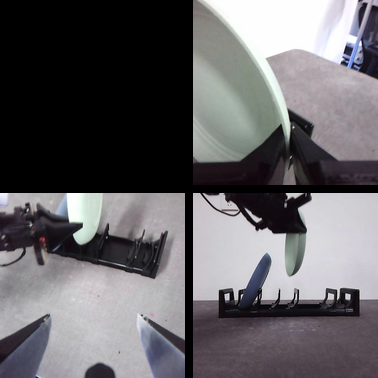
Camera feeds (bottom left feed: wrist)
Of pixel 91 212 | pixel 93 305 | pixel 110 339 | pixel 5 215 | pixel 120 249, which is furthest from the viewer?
pixel 120 249

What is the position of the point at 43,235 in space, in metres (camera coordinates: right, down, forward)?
(-0.099, -0.101, 0.359)

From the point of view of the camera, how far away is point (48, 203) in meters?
0.730

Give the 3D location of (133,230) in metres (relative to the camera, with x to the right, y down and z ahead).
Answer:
(0.141, -0.193, 0.610)

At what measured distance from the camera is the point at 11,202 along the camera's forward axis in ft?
2.516

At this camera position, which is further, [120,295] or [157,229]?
[157,229]

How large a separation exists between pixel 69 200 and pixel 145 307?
33.2cm

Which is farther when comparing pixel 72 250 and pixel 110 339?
pixel 72 250

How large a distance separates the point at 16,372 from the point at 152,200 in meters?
0.725

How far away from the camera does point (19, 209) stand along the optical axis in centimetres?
36.2

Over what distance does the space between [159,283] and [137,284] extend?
62 mm

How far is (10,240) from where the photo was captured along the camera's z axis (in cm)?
34.9

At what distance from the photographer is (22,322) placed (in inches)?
20.47

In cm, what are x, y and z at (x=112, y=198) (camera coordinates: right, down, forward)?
(7.9, -34.6, 69.3)

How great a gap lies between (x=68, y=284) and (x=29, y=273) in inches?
5.67

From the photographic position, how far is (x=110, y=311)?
0.496 meters

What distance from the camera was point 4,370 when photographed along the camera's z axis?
0.074 meters

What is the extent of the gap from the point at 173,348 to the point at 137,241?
1.653ft

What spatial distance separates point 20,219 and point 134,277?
342 millimetres

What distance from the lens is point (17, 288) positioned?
0.571 metres

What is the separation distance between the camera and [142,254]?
549 millimetres

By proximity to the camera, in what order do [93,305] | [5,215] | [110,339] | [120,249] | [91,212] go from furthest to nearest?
[120,249]
[93,305]
[110,339]
[91,212]
[5,215]

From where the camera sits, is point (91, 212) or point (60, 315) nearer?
point (91, 212)
